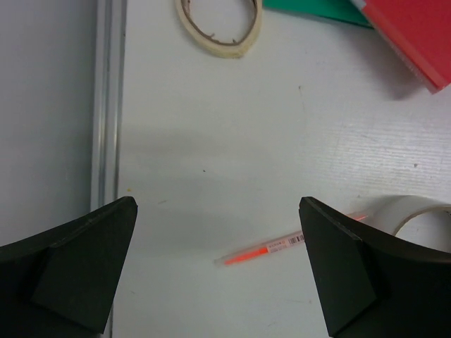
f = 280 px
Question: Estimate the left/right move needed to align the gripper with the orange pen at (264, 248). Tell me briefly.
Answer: Just about 0.041 m right.

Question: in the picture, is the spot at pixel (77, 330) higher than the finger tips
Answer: No.

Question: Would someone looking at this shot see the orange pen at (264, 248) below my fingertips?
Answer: Yes.

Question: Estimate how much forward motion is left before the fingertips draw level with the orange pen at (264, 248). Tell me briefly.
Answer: About 0.028 m along the axis.

